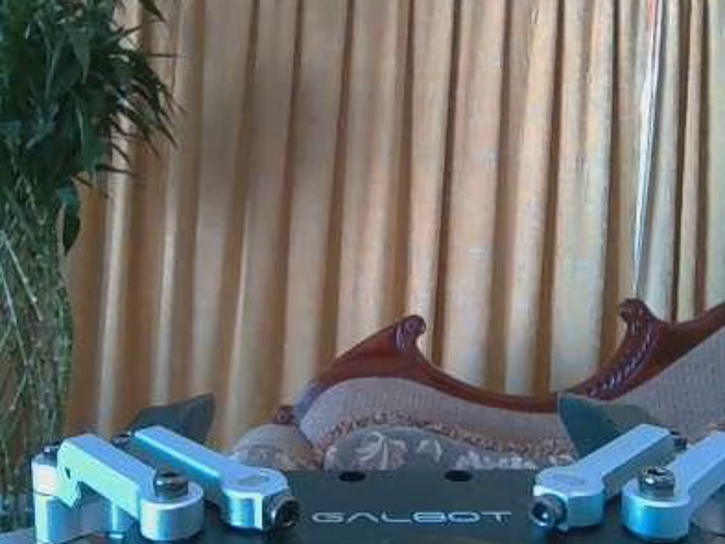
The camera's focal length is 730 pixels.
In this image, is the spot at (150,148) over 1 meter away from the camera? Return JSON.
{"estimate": true}

